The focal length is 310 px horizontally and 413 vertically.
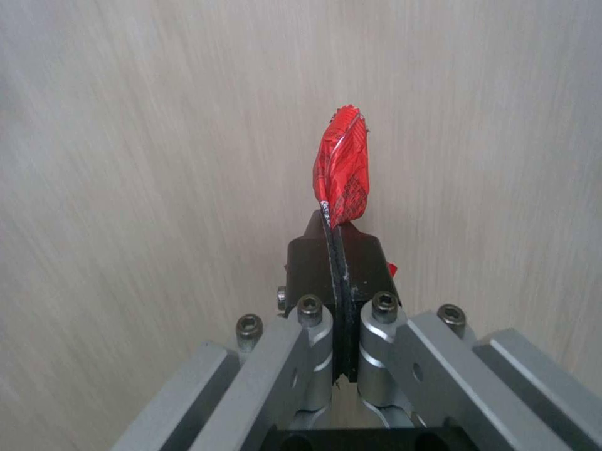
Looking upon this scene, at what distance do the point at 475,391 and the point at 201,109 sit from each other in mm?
181

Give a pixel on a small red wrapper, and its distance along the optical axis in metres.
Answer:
(342, 165), 0.130 metres

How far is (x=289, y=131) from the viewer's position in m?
0.20

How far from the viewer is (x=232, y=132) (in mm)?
194

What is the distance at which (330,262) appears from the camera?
0.12 meters

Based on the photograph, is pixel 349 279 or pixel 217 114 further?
pixel 217 114

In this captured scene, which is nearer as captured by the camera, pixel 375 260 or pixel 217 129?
pixel 375 260

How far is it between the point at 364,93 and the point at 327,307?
13.2 cm

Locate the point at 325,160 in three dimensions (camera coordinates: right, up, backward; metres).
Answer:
(0.010, 0.022, -0.134)

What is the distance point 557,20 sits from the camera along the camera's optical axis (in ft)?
0.66

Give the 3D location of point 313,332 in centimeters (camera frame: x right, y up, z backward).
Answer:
(0.3, -2.4, -9.4)

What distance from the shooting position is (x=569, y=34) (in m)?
0.20

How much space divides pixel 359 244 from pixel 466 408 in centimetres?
6.6

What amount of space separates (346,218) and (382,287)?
3.2 cm

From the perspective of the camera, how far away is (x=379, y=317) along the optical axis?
0.10 metres

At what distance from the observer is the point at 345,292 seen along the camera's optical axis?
0.11 meters

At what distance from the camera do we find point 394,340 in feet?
0.30
